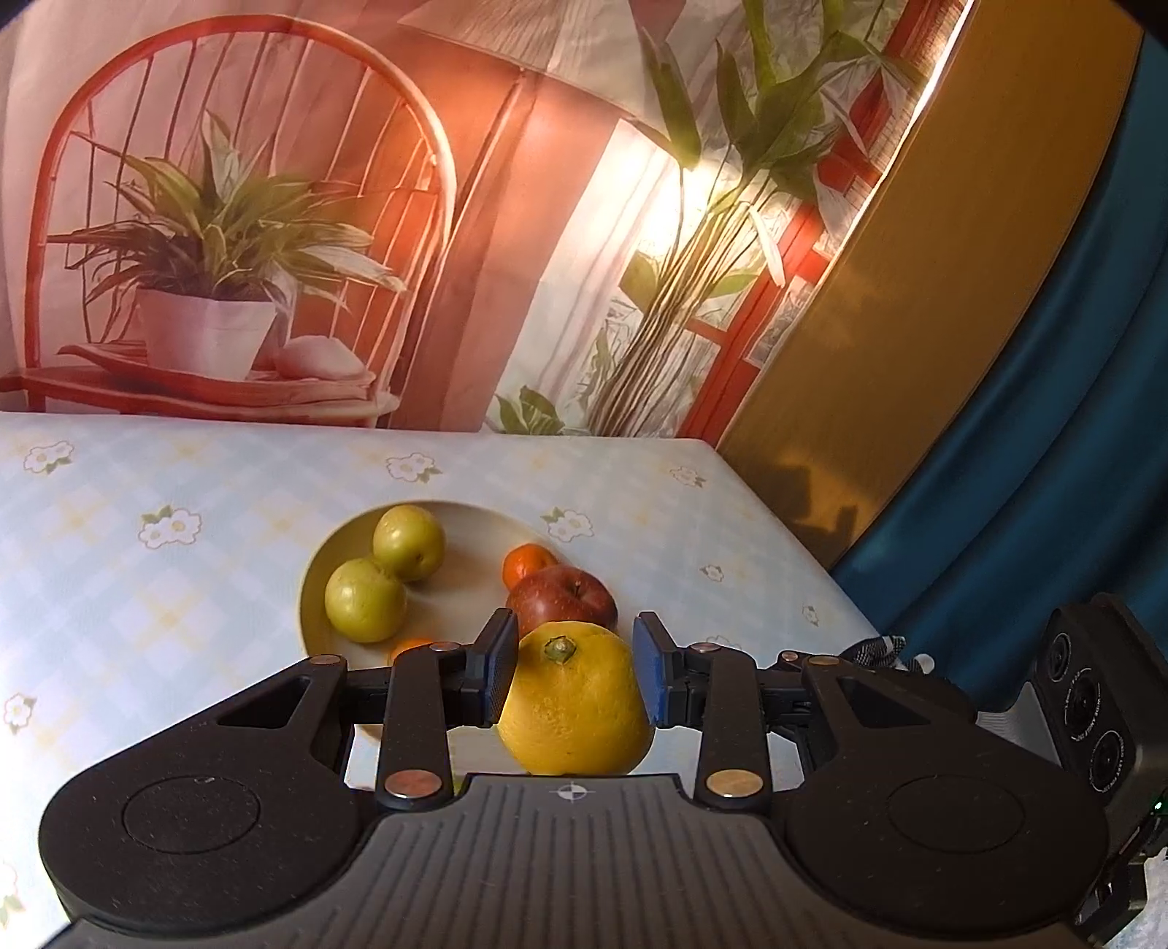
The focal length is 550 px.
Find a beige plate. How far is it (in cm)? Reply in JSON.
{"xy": [452, 604], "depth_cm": 33.2}
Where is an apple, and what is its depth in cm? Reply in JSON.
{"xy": [553, 594], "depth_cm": 29.5}
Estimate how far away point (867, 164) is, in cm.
53.4
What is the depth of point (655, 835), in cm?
5.2
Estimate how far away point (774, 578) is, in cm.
50.3
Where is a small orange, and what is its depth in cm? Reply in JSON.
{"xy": [520, 558], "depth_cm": 34.7}
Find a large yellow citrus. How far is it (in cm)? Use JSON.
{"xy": [574, 713], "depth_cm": 14.8}
